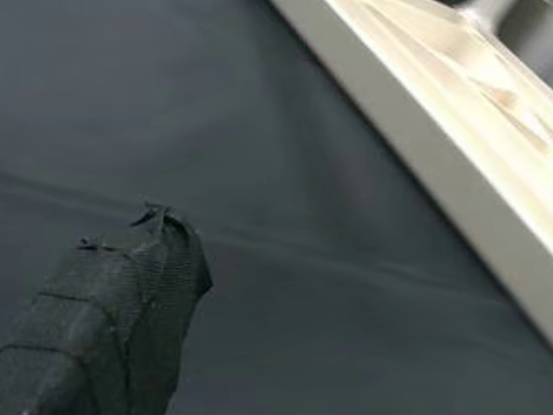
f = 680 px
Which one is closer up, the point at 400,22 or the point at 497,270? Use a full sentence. Measured from the camera, the closer of the point at 400,22 and the point at 497,270 is the point at 497,270.
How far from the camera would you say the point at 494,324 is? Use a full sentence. The point at 494,324 appears at a camera distance of 34.8 cm.
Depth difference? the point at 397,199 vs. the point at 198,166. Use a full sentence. Relative to the camera, the point at 397,199 is deeper than the point at 198,166 by 9.0 cm.
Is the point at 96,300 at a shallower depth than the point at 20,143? Yes.
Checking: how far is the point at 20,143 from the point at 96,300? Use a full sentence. The point at 20,143 and the point at 96,300 are 20.1 cm apart.
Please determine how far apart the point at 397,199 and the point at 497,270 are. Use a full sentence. The actual distance between the point at 397,199 and the point at 497,270 is close to 7.4 cm.
